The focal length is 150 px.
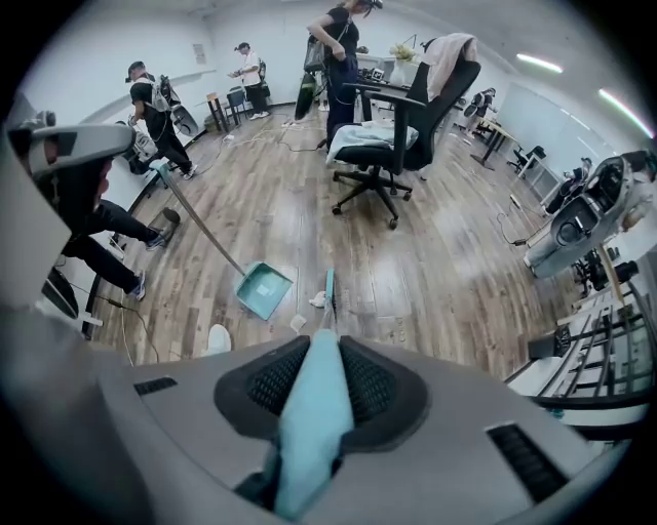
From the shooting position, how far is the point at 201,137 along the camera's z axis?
91.48 inches

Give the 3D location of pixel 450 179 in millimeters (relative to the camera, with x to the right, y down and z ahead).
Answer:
(1389, -912, 1361)

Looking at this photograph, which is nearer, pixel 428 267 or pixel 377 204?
pixel 428 267

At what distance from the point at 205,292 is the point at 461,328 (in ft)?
4.990

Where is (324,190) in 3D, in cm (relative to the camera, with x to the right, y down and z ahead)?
(-1.4, -57.0, 119.0)

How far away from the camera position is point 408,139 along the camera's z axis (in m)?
0.615

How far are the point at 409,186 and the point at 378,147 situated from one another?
31.19 inches

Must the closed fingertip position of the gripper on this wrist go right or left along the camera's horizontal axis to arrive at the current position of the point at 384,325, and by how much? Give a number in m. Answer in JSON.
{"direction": "right", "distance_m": 0.294}

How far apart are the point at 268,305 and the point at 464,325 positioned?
1.111 meters

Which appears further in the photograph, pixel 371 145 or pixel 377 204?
pixel 377 204

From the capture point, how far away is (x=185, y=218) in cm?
111.5

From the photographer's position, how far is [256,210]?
1.097 m

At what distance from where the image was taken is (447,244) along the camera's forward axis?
940 millimetres

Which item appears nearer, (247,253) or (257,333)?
(257,333)

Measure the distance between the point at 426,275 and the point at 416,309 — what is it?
0.227m

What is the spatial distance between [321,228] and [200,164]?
85.24 inches

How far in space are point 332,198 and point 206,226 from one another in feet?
3.360

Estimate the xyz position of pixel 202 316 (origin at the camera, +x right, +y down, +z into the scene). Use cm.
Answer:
(-71.7, 32.3, 73.3)

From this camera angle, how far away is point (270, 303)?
76.9 centimetres

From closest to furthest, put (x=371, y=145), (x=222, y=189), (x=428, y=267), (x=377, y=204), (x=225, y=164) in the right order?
1. (x=371, y=145)
2. (x=428, y=267)
3. (x=377, y=204)
4. (x=222, y=189)
5. (x=225, y=164)

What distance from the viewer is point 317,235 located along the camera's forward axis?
0.973m

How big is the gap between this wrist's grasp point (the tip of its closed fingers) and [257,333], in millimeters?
754

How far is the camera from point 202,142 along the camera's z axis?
214.2cm

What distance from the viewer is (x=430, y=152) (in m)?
0.626

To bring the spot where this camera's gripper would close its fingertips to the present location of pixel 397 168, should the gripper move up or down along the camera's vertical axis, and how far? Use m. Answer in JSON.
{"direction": "up", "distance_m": 0.514}

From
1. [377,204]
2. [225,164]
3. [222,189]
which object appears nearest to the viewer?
[377,204]

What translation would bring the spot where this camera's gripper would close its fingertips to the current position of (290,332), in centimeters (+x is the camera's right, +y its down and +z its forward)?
(-17.1, 29.8, 60.0)
